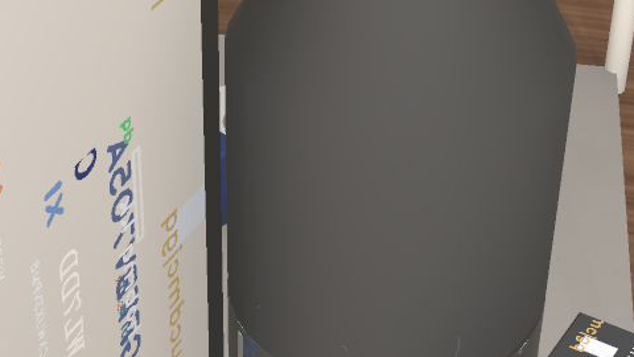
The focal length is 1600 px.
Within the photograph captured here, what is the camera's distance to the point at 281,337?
1.354 ft

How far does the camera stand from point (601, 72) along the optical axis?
31.46 inches

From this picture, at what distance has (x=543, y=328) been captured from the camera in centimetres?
64.4

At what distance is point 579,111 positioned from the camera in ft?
2.526

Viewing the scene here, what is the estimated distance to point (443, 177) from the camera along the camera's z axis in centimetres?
37.0
